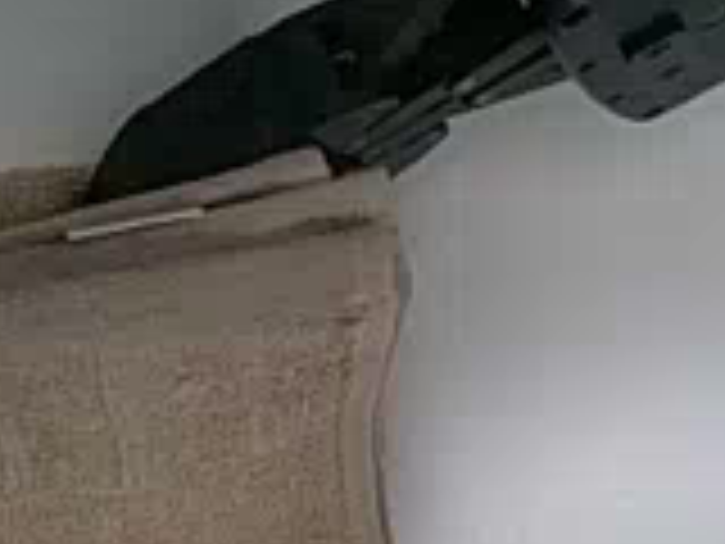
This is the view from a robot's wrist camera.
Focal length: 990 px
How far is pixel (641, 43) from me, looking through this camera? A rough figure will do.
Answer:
About 7 inches.
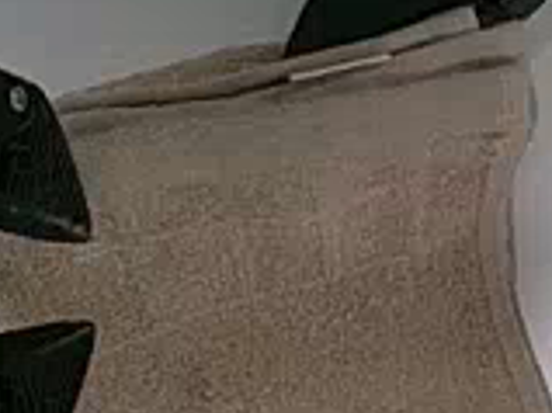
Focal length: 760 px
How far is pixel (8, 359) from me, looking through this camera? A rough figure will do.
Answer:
About 6 inches.
